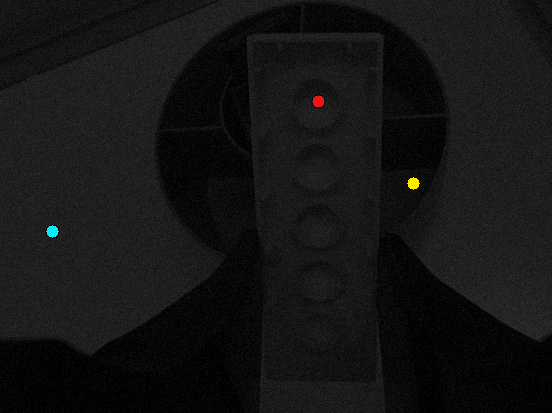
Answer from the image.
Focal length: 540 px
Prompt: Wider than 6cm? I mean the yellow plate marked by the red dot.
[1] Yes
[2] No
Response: [2]

